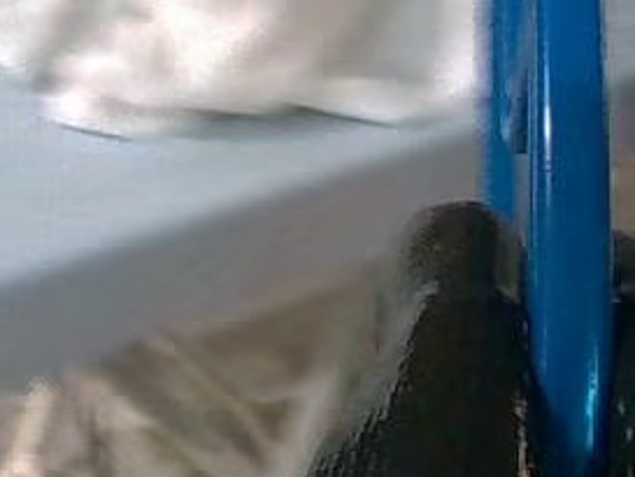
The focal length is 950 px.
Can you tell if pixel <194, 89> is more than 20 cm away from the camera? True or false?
true
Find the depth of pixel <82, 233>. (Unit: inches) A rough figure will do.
12 in
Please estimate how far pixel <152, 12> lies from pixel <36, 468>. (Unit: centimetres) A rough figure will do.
76 cm
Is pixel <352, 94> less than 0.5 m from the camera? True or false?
true
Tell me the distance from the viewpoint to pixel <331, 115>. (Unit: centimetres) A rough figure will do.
37 cm
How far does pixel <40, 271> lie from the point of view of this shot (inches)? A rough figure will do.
12 in
